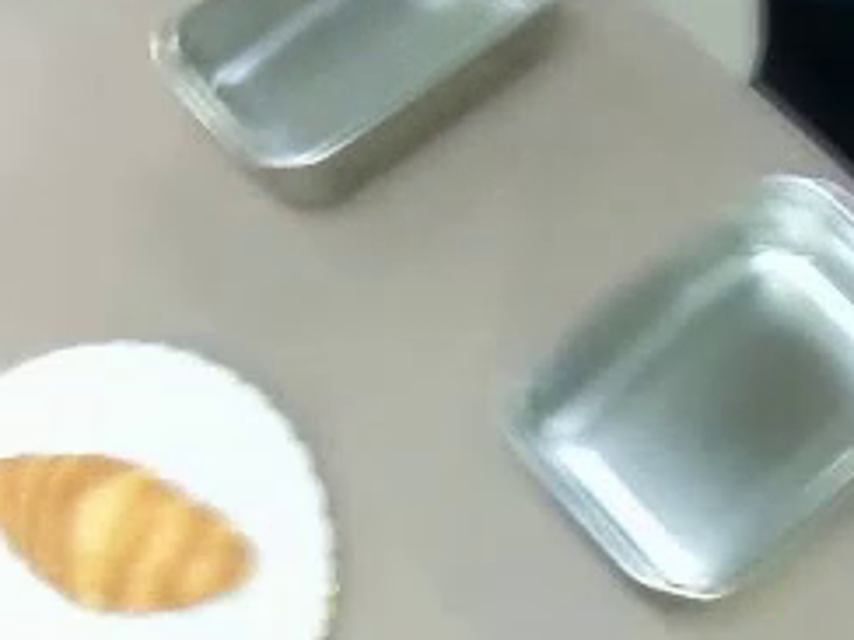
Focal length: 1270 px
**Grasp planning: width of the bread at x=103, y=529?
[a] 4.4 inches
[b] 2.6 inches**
b

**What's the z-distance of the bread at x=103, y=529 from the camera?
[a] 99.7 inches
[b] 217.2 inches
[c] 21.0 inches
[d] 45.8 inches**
c

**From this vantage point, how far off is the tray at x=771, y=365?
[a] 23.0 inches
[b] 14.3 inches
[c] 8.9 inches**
a

